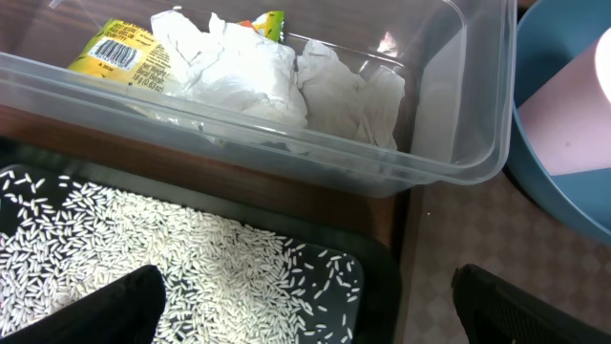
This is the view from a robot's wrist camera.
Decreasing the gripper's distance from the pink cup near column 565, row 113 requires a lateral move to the right.
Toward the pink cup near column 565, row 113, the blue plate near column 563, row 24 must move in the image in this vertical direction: down.
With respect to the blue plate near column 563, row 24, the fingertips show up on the left side of the frame.
